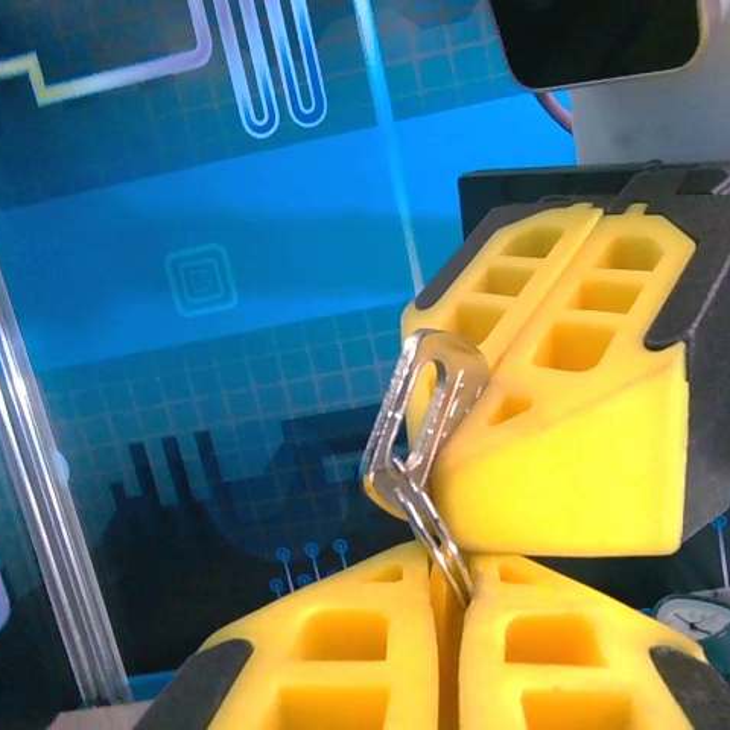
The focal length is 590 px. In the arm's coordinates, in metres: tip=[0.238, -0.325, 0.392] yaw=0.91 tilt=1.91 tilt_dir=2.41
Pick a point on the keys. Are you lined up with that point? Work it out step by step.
Keys: at (437, 536)
Spot straight below the gripper: (447, 581)
Offset right in the picture: about 0.001 m
Offset up in the picture: about -0.013 m (measured parallel to the ground, though from here the point appears above the landing spot)
Picture right, in the arm's axes = (cos(yaw), sin(yaw)) = (cos(0.91), sin(0.91)) = (0.614, 0.790)
Picture up, in the arm's axes = (-sin(yaw), cos(yaw)) = (-0.790, 0.614)
Move = offset right * picture right + offset up * picture up = 0.001 * (0.614, 0.790) + (-0.013) * (-0.790, 0.614) = (0.011, -0.007) m
Goal = tip + move = (0.238, -0.325) + (0.011, -0.007) = (0.249, -0.332) m
Distance to move = sqrt(0.011^2 + (-0.007)^2) = 0.013 m
Lined up (within 0.02 m)? 0.013 < 0.02, so yes
